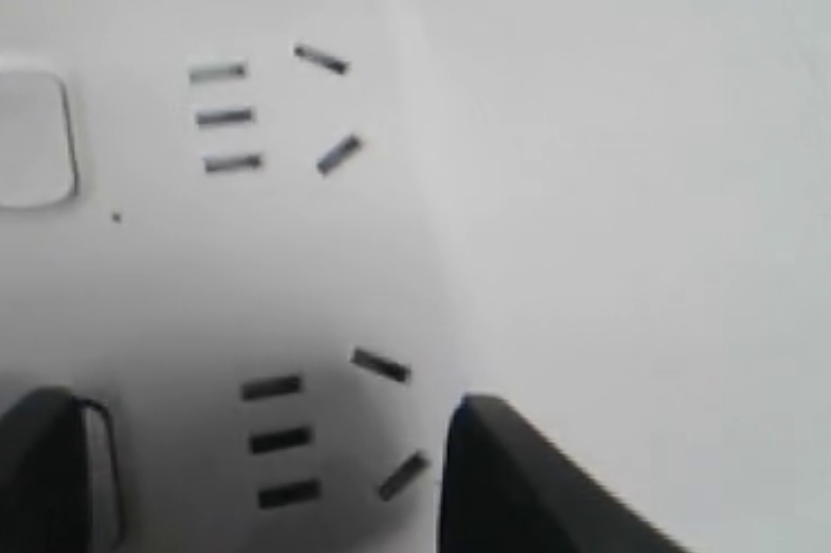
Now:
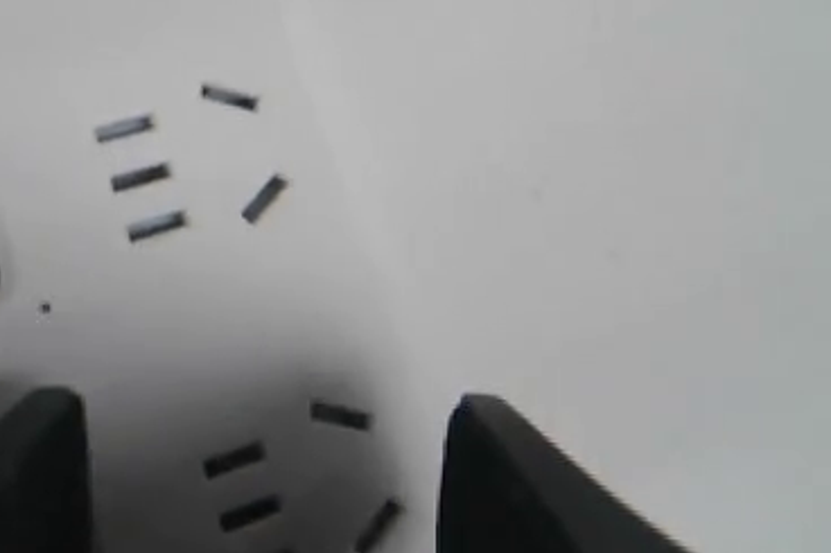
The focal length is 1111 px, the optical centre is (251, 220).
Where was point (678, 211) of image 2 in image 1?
out of view
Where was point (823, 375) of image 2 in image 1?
out of view
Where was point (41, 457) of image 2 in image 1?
on the gripper
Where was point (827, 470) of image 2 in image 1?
out of view
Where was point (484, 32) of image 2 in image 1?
out of view
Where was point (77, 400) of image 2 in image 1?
on the gripper
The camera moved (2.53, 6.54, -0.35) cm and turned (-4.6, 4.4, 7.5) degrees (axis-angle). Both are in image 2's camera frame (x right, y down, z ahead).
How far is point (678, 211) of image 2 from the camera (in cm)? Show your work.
Same point in image 1: out of view, so can't triangulate
Depth by eye ≈ 18.3 cm
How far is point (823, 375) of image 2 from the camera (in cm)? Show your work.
Same point in image 1: out of view, so can't triangulate
Depth by eye ≈ 18.5 cm
